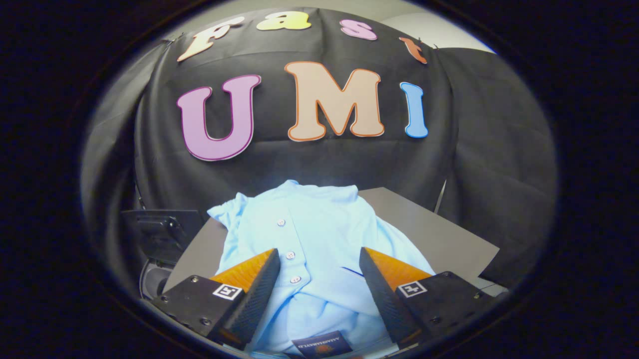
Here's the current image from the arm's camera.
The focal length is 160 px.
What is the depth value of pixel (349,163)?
Around 21.1 inches.

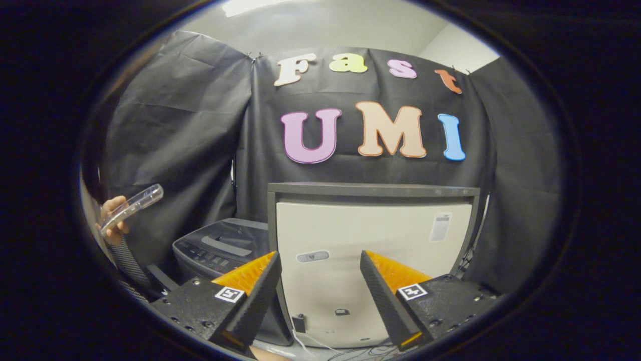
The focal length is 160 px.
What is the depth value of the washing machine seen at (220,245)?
Around 15.5 inches.

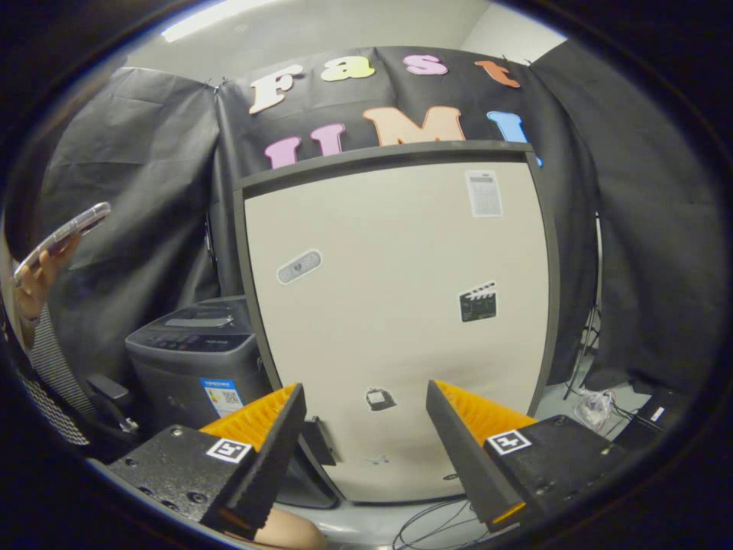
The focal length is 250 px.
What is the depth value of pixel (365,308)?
Around 9.9 inches.

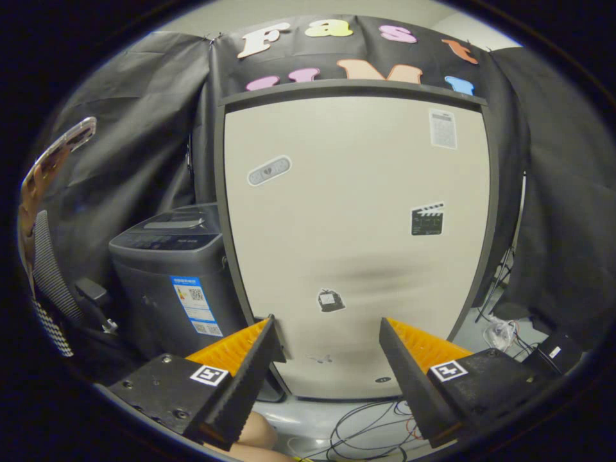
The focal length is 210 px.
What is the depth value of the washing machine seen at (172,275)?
Around 12.5 inches.

